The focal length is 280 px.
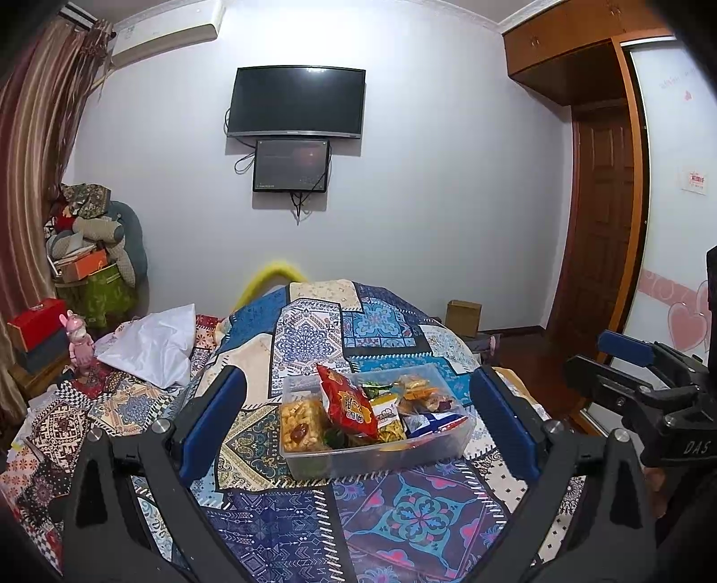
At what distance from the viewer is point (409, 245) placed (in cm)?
162.3

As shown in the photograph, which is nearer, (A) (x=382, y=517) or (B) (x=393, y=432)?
(A) (x=382, y=517)

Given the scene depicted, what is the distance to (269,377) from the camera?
20.84 inches

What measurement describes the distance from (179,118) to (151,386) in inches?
57.50

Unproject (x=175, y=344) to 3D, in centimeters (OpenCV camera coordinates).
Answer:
(-63.3, 18.8, 78.5)

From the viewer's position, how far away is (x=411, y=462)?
32.4 centimetres

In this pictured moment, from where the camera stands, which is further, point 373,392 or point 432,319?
point 432,319

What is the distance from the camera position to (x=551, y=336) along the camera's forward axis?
6.232 ft

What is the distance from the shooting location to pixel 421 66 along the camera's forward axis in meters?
1.26

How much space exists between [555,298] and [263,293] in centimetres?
222.3

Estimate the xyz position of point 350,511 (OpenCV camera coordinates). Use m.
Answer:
(-0.011, 0.268, 0.253)

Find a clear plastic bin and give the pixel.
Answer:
[377, 453]

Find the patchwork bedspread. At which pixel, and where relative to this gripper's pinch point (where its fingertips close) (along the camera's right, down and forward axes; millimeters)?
[403, 516], offset (54, 237, 114)

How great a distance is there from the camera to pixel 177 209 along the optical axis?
130.1 centimetres

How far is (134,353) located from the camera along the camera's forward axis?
697mm

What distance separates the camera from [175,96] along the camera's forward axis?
1065 millimetres

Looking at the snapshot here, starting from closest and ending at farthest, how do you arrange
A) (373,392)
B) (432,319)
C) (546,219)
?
(373,392), (432,319), (546,219)

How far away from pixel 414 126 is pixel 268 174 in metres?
0.88

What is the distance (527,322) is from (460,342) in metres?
1.71
